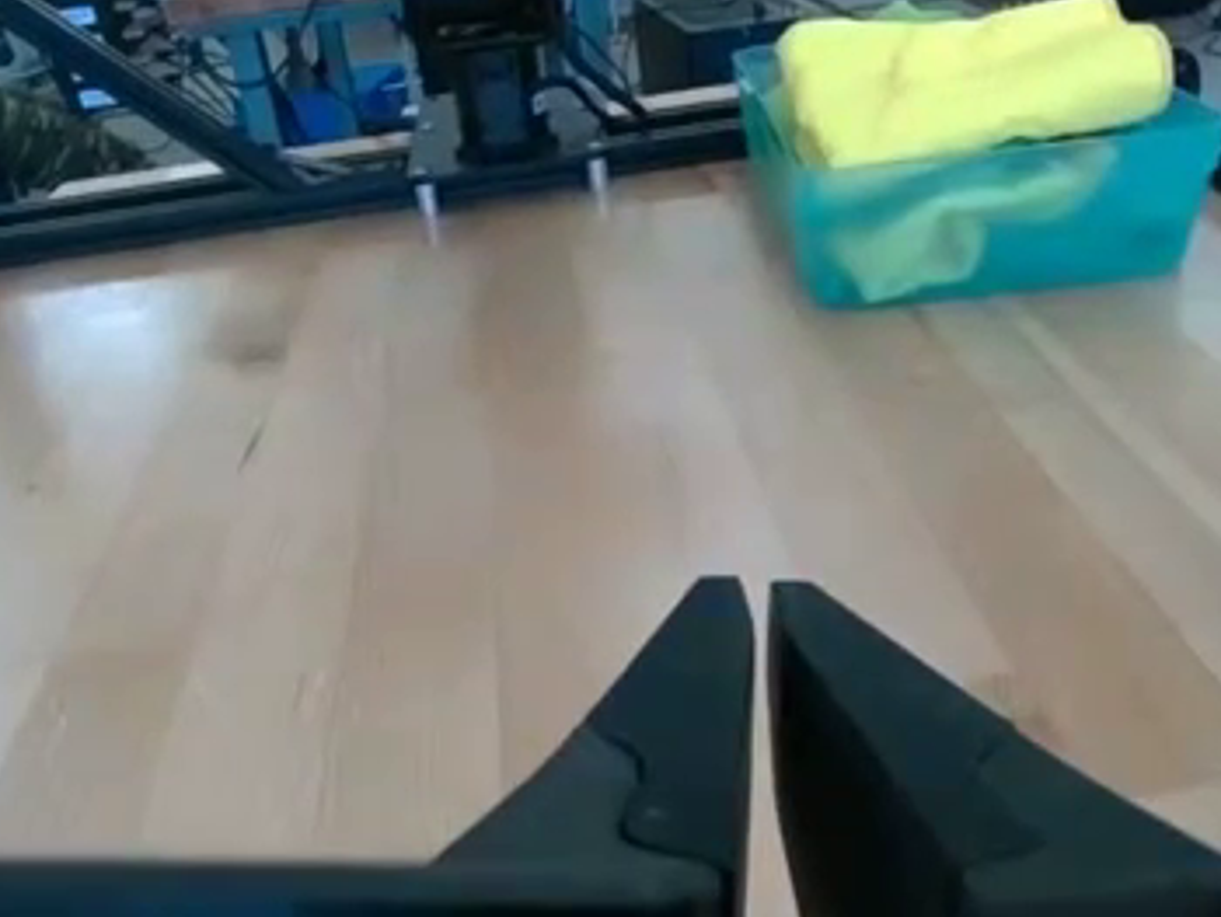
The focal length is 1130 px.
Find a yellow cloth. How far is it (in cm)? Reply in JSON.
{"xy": [901, 92], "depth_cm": 49.6}
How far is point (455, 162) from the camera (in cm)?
67.5
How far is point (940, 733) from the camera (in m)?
0.075
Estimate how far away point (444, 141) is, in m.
0.698
